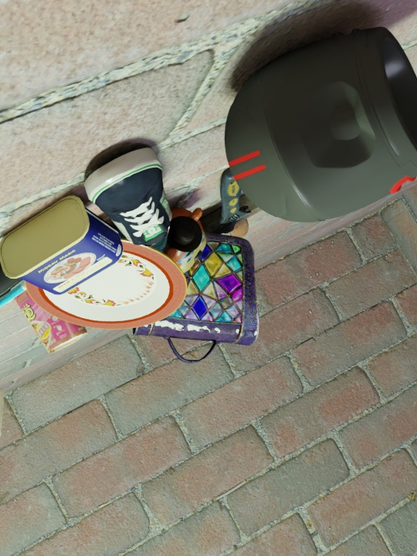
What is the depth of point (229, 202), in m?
1.14
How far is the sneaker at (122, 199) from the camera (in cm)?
80.1
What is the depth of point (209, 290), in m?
1.18
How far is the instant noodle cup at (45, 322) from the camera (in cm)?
112.8
